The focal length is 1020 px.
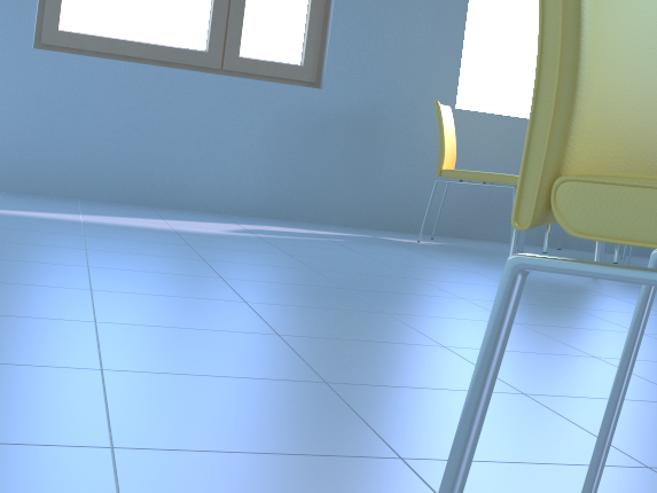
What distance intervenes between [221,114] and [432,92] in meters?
1.16

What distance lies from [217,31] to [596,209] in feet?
15.7

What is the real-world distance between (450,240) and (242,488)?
4363 mm

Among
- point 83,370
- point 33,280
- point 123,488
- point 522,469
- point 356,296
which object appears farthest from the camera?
point 356,296

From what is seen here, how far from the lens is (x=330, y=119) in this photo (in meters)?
5.38

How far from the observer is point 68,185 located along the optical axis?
200 inches

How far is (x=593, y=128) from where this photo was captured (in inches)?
28.1

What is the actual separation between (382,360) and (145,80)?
3.55 meters

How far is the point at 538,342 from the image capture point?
2.33 metres

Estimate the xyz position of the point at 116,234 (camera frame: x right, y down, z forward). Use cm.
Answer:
(-75, -4, 361)

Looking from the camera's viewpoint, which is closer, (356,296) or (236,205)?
(356,296)

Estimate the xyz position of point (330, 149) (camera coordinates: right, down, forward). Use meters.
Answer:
(0.01, -0.52, 5.40)

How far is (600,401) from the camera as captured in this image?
1757 mm

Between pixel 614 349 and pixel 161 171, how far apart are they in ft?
10.7

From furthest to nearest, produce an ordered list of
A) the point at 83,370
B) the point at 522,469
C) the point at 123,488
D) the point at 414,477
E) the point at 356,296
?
the point at 356,296 → the point at 83,370 → the point at 522,469 → the point at 414,477 → the point at 123,488

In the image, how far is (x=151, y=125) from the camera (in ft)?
16.9

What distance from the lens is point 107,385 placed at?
4.84 ft

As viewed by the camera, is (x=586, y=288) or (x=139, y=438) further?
(x=586, y=288)

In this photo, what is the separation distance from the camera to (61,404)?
1.35 meters

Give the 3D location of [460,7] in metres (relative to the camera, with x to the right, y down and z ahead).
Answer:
(0.72, -1.31, 5.48)

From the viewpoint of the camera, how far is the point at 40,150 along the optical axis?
5041mm

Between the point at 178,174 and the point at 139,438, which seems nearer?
the point at 139,438

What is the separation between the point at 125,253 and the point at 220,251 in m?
0.45
